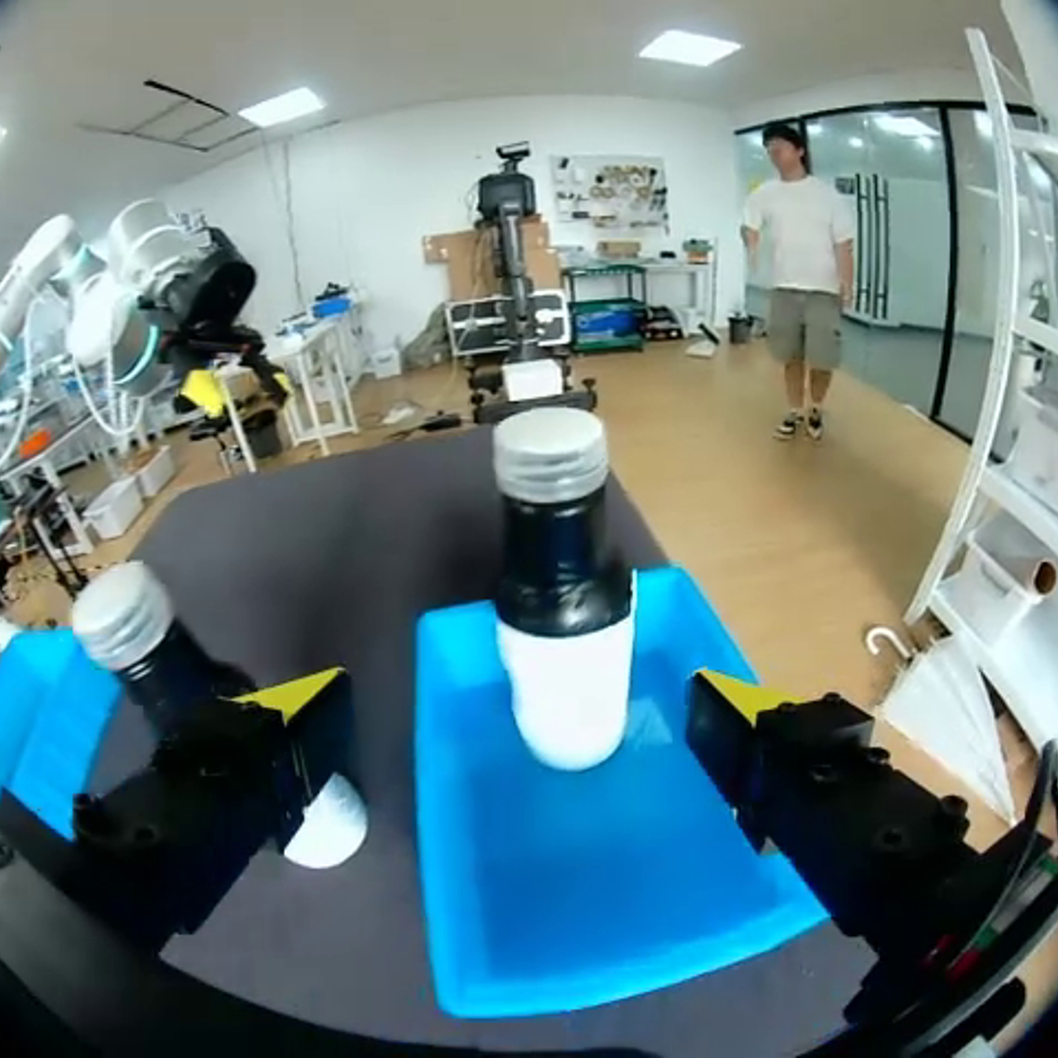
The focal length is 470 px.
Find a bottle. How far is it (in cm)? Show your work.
Position in the image: (563, 600)
Edge pixels: (498, 590), (631, 588)
Size in pixels = √((631 - 498)² + (590 - 588)²) = 133 px
True size ≈ 5.4 cm
Depth = focal length · true size / size in pixels = 470 · 5.4 / 133 = 19.1 cm
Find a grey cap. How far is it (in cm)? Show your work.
Position in the image: (549, 450)
Edge pixels: (494, 455), (607, 455)
Size in pixels = 607 - 494 = 113 px
True size ≈ 3.8 cm
Depth = focal length · true size / size in pixels = 470 · 3.8 / 113 = 15.8 cm
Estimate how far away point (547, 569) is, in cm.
17.4
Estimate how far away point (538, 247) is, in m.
3.057
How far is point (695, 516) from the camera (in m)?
1.762
